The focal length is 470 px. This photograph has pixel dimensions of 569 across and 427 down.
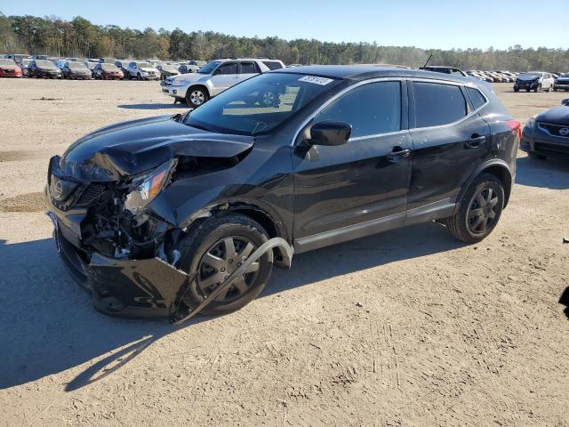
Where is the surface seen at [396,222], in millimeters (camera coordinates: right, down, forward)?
(1060, 88, 4391)

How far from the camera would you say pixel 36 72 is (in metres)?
35.7

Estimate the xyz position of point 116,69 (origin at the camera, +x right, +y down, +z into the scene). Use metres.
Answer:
(-14.34, -12.22, 39.62)

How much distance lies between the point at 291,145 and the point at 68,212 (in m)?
1.71

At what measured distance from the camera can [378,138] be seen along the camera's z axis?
4.06 meters

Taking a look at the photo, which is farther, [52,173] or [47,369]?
[52,173]

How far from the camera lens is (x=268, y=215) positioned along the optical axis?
3541 millimetres

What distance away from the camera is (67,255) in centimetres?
354

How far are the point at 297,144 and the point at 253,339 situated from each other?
4.91 feet

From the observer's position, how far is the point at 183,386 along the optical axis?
279 cm

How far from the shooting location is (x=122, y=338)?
321 cm

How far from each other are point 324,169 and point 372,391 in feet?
5.63

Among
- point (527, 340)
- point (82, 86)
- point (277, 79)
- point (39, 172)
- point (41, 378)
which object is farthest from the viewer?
point (82, 86)

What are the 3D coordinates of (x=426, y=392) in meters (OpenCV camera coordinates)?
(0.86, 1.09, 2.82)

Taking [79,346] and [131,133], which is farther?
[131,133]

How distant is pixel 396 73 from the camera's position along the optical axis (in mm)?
4309

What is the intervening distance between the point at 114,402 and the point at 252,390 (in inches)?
30.9

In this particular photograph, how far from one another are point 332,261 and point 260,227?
130 cm

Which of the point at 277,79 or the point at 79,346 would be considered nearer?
the point at 79,346

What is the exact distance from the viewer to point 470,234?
5.00m

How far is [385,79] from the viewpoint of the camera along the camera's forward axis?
4.20 metres

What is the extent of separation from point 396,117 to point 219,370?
267 cm

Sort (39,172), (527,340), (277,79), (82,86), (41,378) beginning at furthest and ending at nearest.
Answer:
(82,86), (39,172), (277,79), (527,340), (41,378)
